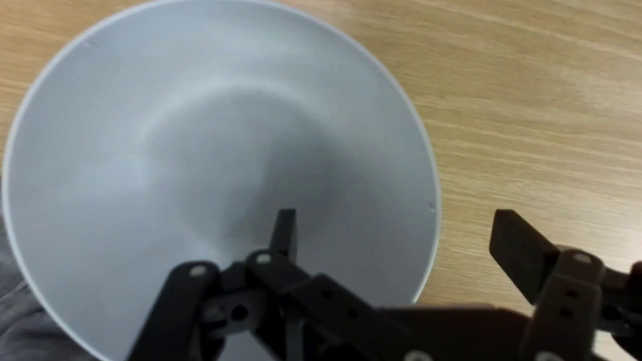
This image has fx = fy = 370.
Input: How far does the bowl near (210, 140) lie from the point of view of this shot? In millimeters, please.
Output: 196 mm
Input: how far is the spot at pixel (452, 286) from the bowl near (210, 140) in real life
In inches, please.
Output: 6.8 in
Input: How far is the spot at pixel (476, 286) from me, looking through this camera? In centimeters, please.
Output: 23.6 cm
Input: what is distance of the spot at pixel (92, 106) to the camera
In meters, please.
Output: 0.150 m
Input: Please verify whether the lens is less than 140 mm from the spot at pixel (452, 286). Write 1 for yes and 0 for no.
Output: 0
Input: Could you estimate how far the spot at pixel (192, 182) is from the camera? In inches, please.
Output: 8.0 in
